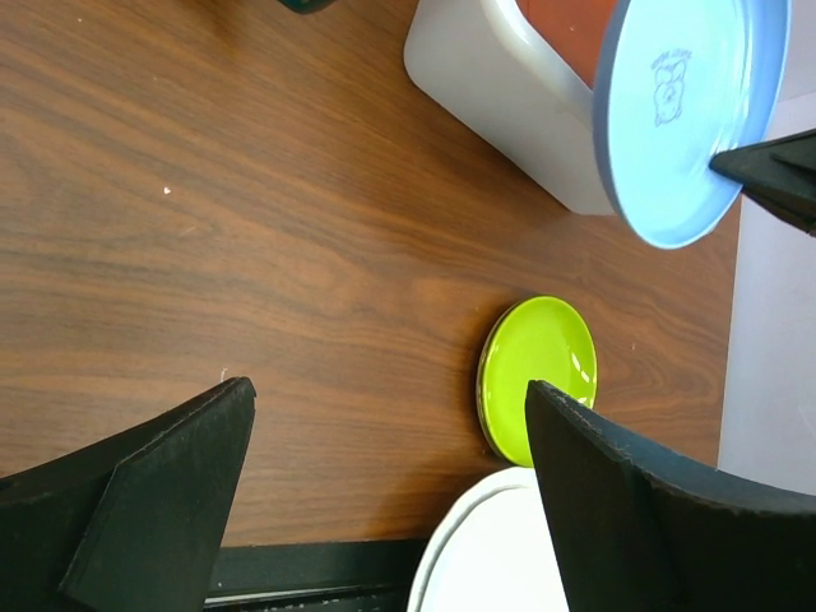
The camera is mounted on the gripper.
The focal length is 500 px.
If only the left half of the picture were blacked out, would the blue plate near [690, 69] be mostly blacked out too?
Options: no | yes
Answer:
no
Would the centre of the photo get closer to the blue plate near [690, 69] if the blue plate near [690, 69] were nudged slightly leftward?
Options: yes | no
Answer:
yes
